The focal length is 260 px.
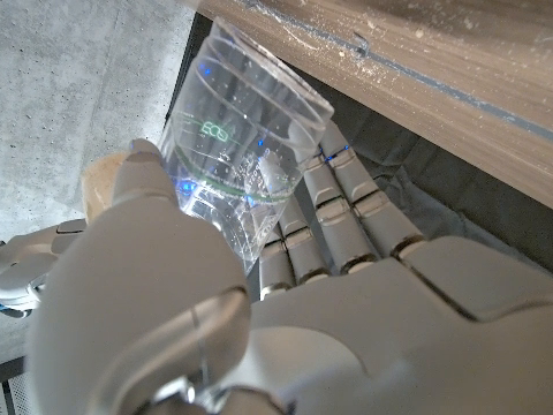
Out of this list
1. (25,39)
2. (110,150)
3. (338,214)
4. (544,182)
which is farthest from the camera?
(110,150)

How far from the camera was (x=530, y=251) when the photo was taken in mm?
378

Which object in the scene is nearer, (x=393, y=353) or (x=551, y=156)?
(x=393, y=353)

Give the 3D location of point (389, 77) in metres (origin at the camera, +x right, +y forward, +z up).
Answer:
(0.121, 0.278, 0.127)

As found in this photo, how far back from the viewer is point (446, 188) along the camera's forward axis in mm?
438

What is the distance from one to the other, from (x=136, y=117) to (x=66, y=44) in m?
0.263

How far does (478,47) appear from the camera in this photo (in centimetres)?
14.6

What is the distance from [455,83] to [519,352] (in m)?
0.210

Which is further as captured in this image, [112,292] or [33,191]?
[33,191]

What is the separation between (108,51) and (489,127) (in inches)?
36.72

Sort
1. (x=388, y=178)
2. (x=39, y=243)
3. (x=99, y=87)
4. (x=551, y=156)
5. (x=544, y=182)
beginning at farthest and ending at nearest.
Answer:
(x=99, y=87) > (x=388, y=178) > (x=544, y=182) > (x=39, y=243) > (x=551, y=156)

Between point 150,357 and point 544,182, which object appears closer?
point 150,357

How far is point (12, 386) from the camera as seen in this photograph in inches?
41.22

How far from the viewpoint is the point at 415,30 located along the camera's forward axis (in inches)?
6.57

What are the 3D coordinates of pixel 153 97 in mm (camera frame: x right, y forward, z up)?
(-442, 927, 363)

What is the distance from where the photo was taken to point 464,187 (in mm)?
424

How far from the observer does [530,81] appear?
145 mm

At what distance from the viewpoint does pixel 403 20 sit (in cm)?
16.4

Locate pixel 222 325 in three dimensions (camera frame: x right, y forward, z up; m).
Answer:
(-0.010, 0.048, -0.021)

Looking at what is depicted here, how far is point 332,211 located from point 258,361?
6.9 centimetres

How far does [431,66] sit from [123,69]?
90.8cm

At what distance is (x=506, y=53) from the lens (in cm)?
13.6

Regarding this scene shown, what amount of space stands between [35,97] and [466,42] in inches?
37.68
